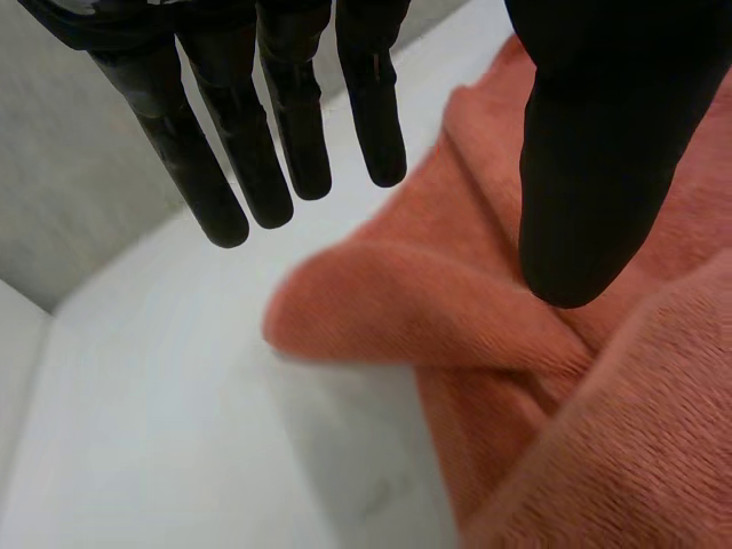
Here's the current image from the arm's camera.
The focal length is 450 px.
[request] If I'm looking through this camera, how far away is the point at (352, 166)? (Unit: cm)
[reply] 48.7 cm.
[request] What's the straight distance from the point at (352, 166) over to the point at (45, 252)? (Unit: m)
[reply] 0.449 m.
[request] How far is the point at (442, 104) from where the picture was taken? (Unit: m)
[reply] 0.497 m.
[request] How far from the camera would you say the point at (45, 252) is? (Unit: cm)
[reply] 60.7 cm.
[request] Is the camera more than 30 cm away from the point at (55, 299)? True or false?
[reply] True.
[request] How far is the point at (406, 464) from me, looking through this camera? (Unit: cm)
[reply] 21.4 cm.
